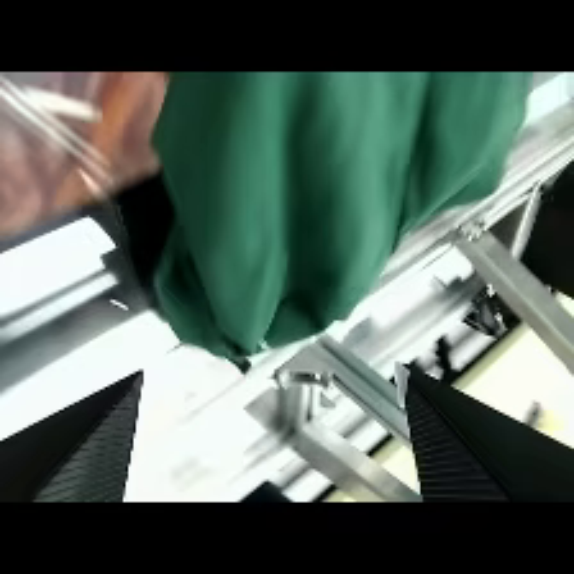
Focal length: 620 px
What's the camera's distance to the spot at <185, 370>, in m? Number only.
0.379
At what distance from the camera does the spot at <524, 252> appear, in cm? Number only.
66.6
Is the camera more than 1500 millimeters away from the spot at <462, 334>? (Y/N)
N
